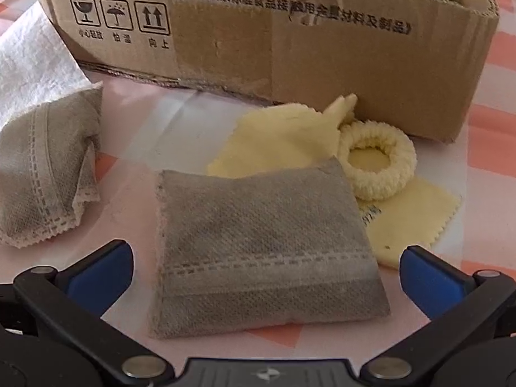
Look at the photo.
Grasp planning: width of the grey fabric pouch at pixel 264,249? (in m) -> 0.076 m
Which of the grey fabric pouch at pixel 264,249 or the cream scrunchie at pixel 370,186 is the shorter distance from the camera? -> the grey fabric pouch
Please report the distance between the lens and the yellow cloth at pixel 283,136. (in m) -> 0.174 m
